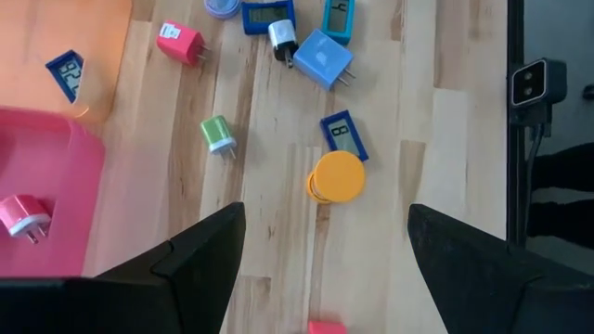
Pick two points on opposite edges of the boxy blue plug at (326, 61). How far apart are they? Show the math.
Real size ≈ 5.8 cm
Endpoints: (301, 44), (343, 73)
Apparent size = √((343 − 301)² + (73 − 44)²) = 51 px
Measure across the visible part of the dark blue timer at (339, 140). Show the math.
Real size ≈ 3.6 cm
Endpoints: (328, 146), (357, 133)
Apparent size = √((357 − 328)² + (146 − 133)²) = 32 px
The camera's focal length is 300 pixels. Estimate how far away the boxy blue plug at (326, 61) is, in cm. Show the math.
Distance = focal length × real size / apparent size = 300 × 5.8 / 51 = 34.1 cm
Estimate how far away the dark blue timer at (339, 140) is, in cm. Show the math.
Distance = focal length × real size / apparent size = 300 × 3.6 / 32 = 33.8 cm
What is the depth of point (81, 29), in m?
0.358
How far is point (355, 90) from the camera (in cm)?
36.5
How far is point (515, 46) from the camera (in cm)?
38.0
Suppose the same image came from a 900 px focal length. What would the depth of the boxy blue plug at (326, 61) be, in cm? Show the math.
Distance = focal length × real size / apparent size = 900 × 5.8 / 51 = 102.4 cm
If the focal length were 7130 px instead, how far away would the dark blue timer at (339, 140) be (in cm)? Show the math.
Distance = focal length × real size / apparent size = 7130 × 3.6 / 32 = 802.1 cm
